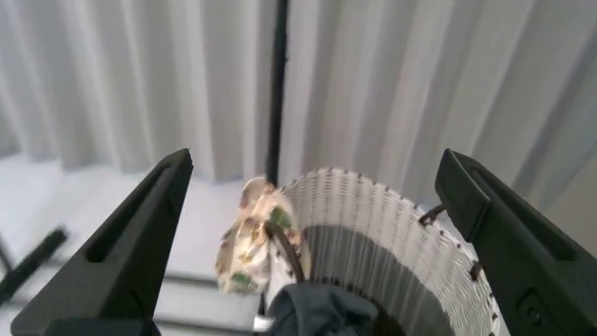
How do pixel (301, 54) and pixel (447, 307) compare, which is closer to the camera? Pixel (447, 307)
How do pixel (167, 131) and pixel (359, 27) compare, which is closer to the camera? Pixel (359, 27)
How do pixel (367, 279) and pixel (236, 132) compare, which is closer to the camera? Pixel (367, 279)
Estimate how far pixel (367, 279) lies from pixel (301, 54) in the physical scene. Give it in centimeters. 74.4 cm
